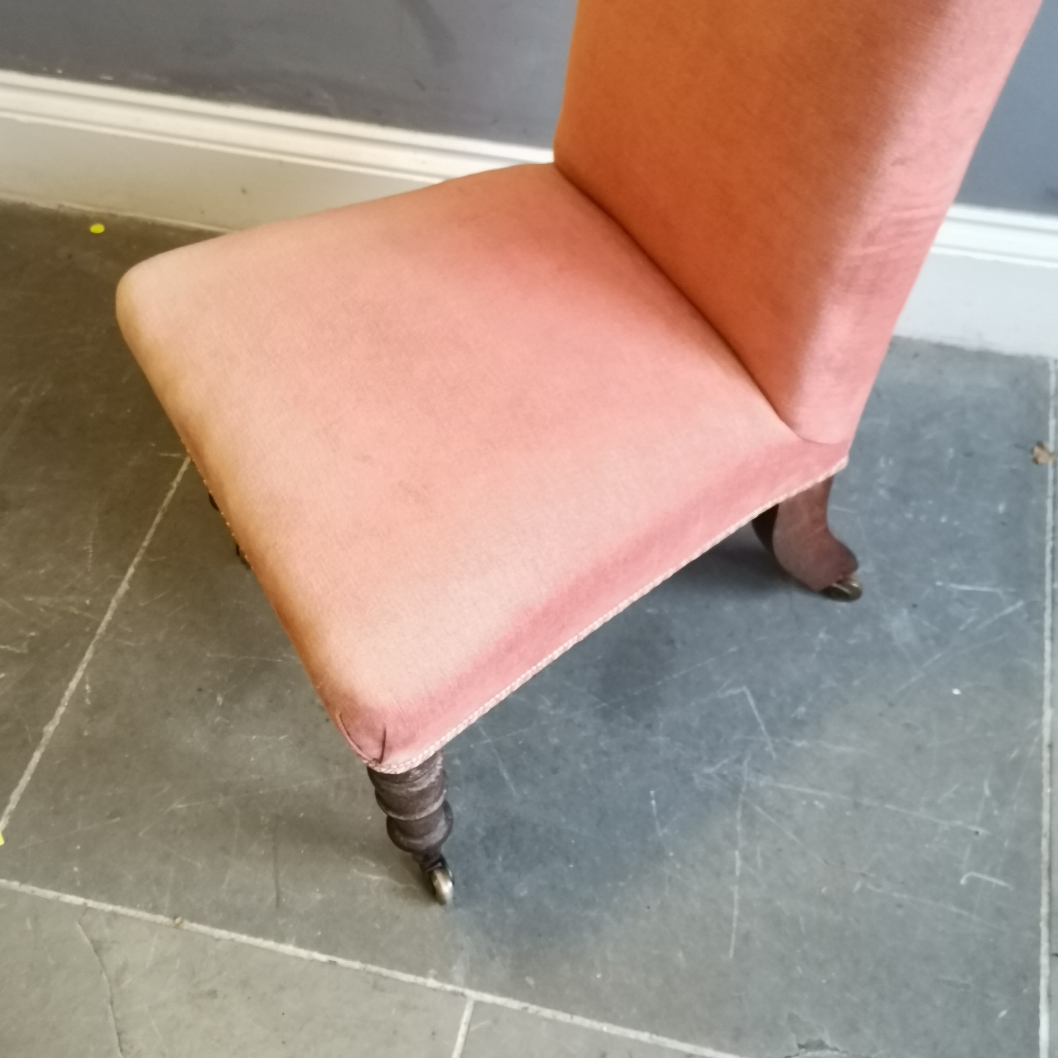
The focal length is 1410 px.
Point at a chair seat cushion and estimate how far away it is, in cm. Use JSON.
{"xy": [452, 435], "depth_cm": 111.4}
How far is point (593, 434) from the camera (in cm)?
111.9
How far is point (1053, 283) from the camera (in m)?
1.639
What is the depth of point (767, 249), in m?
1.095
